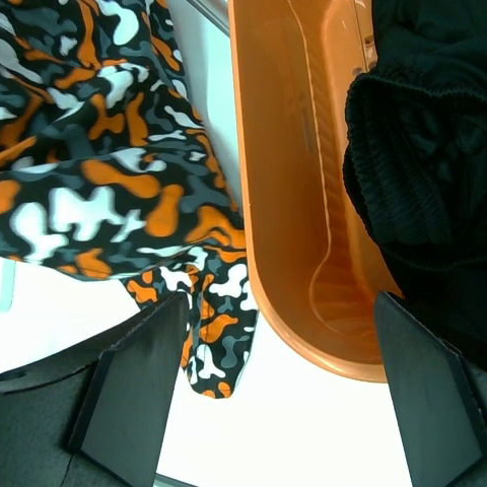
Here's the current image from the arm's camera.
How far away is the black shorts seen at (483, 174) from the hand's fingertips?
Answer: 18 centimetres
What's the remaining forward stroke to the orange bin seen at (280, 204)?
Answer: 11 centimetres
